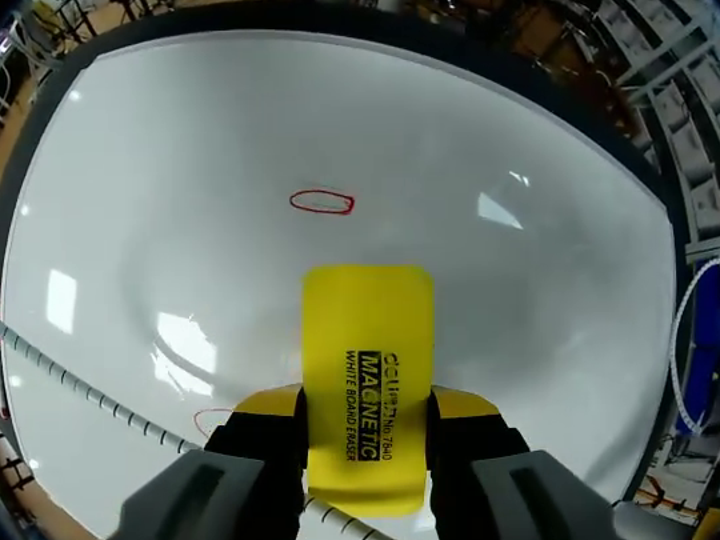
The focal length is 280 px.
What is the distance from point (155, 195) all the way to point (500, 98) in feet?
0.946

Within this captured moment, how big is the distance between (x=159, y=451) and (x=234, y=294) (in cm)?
13.6

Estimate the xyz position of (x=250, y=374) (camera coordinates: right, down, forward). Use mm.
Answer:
(-64, 60, 147)

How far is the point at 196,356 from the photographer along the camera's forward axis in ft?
0.472

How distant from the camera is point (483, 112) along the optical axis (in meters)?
0.188

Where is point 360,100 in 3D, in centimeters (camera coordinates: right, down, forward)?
(0.0, -12.1, 17.6)

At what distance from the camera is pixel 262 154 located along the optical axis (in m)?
0.163

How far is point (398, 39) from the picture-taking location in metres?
0.190

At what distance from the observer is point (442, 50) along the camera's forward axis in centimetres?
19.3

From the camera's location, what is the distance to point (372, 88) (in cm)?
17.8

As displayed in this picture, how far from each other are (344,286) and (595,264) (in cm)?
23.2

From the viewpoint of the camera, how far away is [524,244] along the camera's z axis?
6.98 inches

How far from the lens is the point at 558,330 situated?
174 millimetres

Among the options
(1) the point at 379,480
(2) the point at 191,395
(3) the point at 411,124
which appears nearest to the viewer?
(1) the point at 379,480

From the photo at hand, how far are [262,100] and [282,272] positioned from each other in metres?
0.127

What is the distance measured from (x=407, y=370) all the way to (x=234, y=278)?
11.3 centimetres

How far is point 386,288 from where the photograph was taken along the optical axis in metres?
0.097

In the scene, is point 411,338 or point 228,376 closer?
point 411,338

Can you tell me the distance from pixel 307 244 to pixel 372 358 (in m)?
0.089

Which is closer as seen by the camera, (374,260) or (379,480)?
(379,480)

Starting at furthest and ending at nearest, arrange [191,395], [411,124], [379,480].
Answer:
[411,124], [191,395], [379,480]

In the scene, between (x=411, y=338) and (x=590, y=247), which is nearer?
(x=411, y=338)

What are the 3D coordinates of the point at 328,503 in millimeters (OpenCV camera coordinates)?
(-13, 89, 80)
